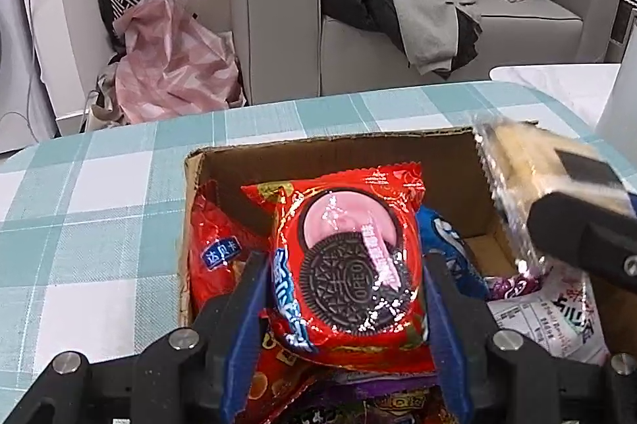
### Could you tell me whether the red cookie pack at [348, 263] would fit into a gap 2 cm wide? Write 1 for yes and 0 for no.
0

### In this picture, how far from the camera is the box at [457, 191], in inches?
12

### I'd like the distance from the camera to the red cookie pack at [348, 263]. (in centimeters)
12

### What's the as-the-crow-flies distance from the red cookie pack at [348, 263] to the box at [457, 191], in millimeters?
204

